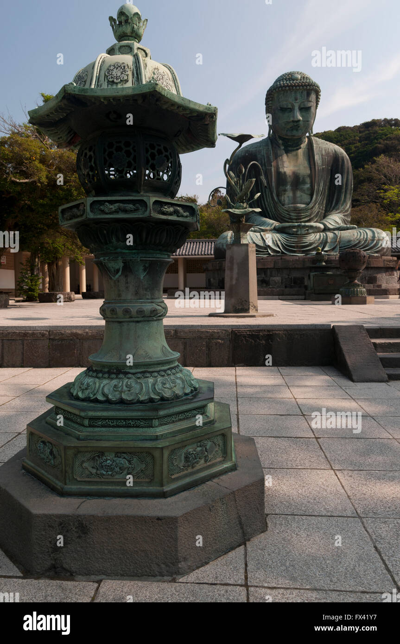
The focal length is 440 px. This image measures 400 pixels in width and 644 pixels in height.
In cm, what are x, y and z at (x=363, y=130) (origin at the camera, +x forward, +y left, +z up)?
(4131, -1550, 1816)

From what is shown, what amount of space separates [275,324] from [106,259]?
3.74 meters

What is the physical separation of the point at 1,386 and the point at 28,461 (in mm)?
2966

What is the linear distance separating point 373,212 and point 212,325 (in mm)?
25522

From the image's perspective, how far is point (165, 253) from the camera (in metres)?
2.18

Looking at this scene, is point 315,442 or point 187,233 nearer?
point 187,233

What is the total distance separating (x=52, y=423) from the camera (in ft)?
6.81

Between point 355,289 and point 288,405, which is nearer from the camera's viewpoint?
point 288,405

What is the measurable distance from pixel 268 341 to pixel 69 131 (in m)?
3.77

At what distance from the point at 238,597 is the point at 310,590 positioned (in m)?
0.26

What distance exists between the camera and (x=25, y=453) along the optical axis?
2.26 metres

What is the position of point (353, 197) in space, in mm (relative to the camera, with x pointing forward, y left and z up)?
(32562, -11456, 9328)

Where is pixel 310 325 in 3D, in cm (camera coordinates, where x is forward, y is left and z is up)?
(548, -139, -5)

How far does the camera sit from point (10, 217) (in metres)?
12.4

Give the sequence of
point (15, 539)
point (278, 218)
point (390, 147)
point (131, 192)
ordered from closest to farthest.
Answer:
1. point (15, 539)
2. point (131, 192)
3. point (278, 218)
4. point (390, 147)

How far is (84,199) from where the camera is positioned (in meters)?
2.02

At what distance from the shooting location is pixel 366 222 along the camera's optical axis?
27109mm

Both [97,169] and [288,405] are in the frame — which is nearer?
[97,169]

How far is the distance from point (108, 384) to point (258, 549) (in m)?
0.96

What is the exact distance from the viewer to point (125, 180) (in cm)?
205

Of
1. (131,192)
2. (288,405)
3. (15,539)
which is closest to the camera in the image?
(15,539)

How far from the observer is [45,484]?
1.91 m

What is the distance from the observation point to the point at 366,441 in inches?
117
